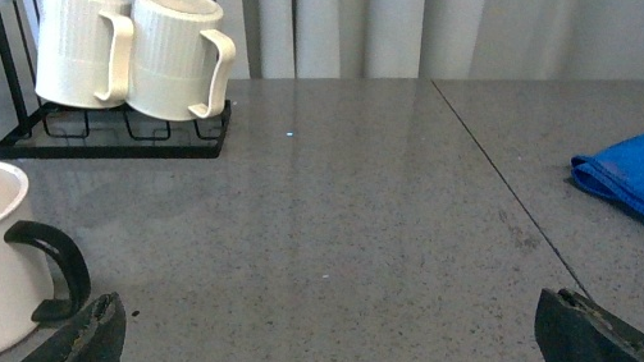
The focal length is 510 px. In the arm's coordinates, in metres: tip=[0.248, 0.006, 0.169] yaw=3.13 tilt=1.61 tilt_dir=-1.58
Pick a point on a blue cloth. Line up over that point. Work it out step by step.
Blue cloth: pixel (638, 174)
Going straight down, the gripper lands: below the image
Gap right in the image ~ 0.278 m
Gap up in the image ~ 0.283 m
Image right, in the arm's axes = (cos(yaw), sin(yaw)) = (cos(3.13), sin(3.13)) = (-1.000, 0.012)
Image up, in the arm's axes = (-sin(yaw), cos(yaw)) = (-0.012, -1.000)
Move = gap right * image right + gap up * image up = 0.278 * (-1.000, 0.012) + 0.283 * (-0.012, -1.000) = (-0.281, -0.280) m
New position = tip + move = (0.248, 0.006) + (-0.281, -0.280) = (-0.033, -0.274) m
Distance to move = sqrt((-0.281)**2 + (-0.280)**2) = 0.397 m
Already lined up (within 0.02 m)? 0.397 >= 0.02, so no
